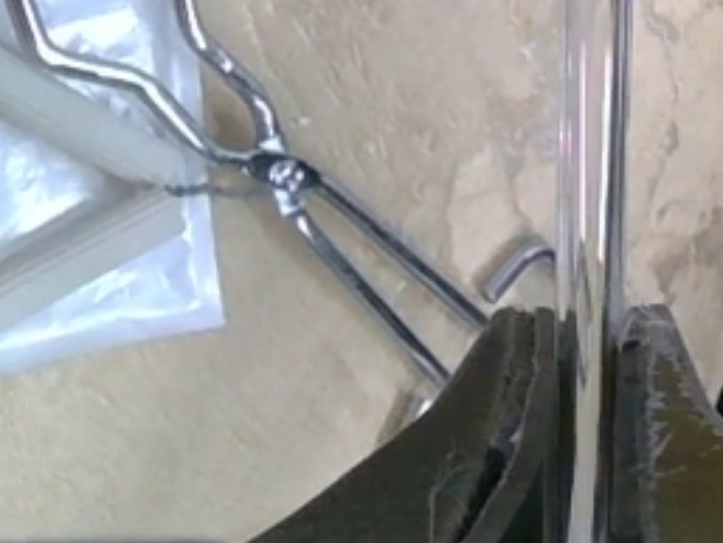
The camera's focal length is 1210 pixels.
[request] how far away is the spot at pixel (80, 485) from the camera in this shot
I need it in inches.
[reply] about 10.6 inches
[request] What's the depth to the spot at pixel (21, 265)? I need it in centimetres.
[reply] about 24.9 centimetres
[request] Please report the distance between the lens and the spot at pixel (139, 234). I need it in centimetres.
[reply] about 26.0 centimetres
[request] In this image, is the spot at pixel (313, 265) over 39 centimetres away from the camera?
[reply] no
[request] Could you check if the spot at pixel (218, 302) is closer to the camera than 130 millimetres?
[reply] no
